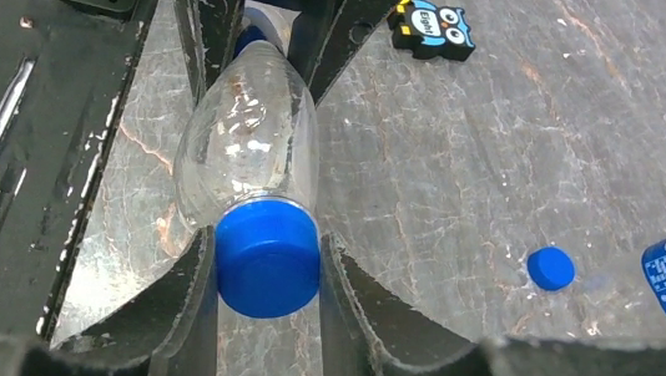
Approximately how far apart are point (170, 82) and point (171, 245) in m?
0.126

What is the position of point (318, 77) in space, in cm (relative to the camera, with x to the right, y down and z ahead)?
(-0.6, -4.3, 21.1)

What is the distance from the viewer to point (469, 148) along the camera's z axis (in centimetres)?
43.8

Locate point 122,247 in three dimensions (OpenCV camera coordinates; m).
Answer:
(-0.126, 0.036, 0.313)

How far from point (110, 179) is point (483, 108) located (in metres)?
0.304

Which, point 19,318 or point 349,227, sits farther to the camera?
point 349,227

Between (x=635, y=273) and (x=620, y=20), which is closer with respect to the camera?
(x=635, y=273)

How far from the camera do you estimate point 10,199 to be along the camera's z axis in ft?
0.988

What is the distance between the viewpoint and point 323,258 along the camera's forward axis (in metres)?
0.120

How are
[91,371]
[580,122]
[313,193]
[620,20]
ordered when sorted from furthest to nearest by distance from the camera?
[620,20] → [580,122] → [313,193] → [91,371]

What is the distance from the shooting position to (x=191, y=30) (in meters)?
0.226

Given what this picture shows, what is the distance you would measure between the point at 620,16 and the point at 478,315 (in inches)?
16.01

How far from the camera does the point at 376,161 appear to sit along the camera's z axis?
404 millimetres

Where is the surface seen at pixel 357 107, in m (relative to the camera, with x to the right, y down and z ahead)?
(0.018, -0.063, 0.422)

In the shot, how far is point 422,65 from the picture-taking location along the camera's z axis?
1.533ft

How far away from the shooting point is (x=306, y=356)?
1.046 ft

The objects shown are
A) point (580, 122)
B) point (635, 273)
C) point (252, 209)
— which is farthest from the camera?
point (580, 122)

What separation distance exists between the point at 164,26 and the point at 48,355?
0.404 m

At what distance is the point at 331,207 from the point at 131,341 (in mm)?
301

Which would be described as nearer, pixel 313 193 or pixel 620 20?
pixel 313 193

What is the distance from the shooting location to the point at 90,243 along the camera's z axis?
30.7 cm

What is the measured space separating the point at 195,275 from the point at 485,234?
0.329m

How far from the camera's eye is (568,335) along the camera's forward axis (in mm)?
386
